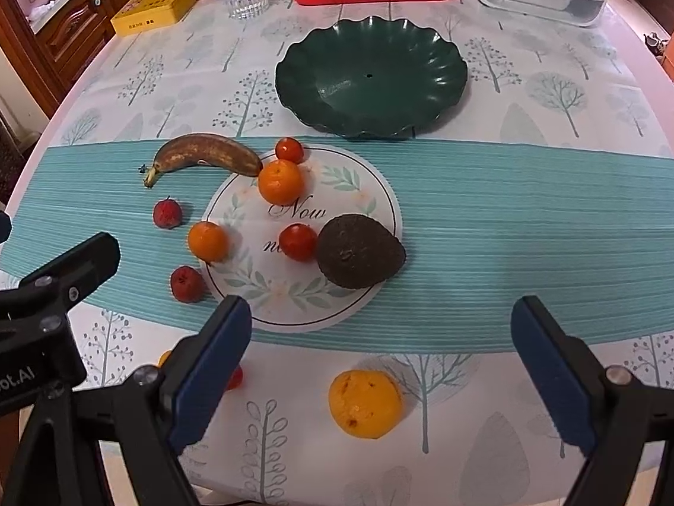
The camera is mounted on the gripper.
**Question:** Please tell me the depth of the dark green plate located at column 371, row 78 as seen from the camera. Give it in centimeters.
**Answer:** 44.7 centimeters

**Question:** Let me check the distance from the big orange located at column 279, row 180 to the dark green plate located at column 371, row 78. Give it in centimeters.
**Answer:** 19.6 centimeters

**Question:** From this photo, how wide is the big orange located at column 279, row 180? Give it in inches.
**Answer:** 1.8 inches

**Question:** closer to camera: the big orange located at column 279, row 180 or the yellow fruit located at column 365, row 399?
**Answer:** the yellow fruit

